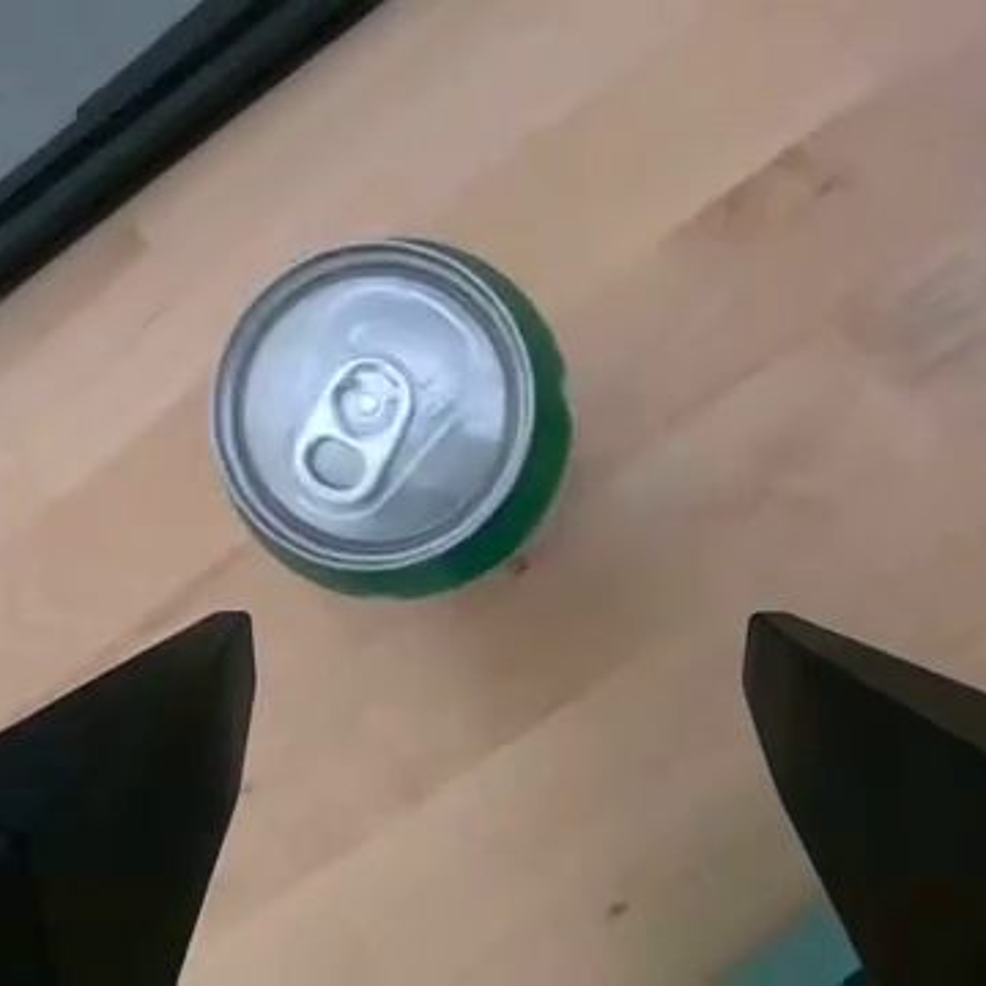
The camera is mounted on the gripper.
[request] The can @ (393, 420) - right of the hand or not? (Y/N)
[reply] N
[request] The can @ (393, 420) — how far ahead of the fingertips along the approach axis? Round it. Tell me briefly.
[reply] Still 4 cm.
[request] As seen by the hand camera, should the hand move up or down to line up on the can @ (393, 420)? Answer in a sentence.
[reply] Camera frame says up.
